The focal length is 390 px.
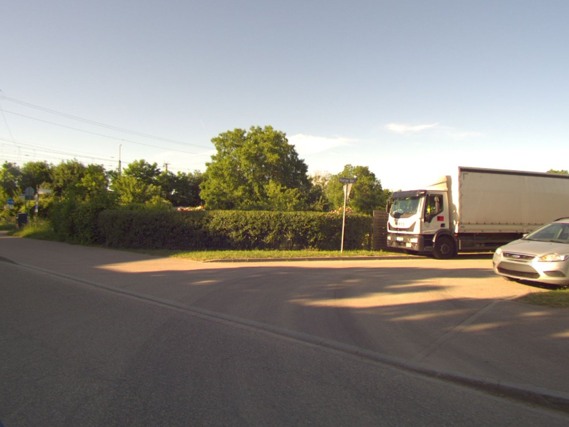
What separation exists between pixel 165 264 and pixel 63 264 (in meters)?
3.61

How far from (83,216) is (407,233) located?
50.1 ft

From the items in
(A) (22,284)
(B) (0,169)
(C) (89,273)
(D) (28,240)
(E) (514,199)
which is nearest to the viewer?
(A) (22,284)

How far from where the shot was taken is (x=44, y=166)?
62.0 meters

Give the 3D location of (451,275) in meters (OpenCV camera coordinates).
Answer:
(4.43, 1.59, 10.54)

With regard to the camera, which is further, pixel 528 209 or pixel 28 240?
pixel 28 240

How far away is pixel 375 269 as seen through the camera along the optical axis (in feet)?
39.8

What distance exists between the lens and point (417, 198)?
50.1 ft

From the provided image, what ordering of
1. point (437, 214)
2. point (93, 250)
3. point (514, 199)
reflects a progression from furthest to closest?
point (93, 250)
point (514, 199)
point (437, 214)

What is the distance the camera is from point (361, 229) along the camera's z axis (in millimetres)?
17163

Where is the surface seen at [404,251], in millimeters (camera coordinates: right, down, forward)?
(4789, 1458, 15747)

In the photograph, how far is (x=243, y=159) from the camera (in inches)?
1918

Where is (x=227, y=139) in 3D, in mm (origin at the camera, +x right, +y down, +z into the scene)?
(-7952, -10035, 54760)

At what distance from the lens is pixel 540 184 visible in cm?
1708

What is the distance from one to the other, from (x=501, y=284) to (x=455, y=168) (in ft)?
24.9

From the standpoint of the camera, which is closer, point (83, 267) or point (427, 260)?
point (83, 267)

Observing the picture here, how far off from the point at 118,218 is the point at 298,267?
941cm

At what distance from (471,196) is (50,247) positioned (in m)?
19.9

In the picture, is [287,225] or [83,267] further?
[287,225]

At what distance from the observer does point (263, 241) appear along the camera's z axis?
652 inches

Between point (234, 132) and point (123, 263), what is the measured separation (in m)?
42.4

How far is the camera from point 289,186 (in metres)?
53.9

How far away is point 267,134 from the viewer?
53465 mm
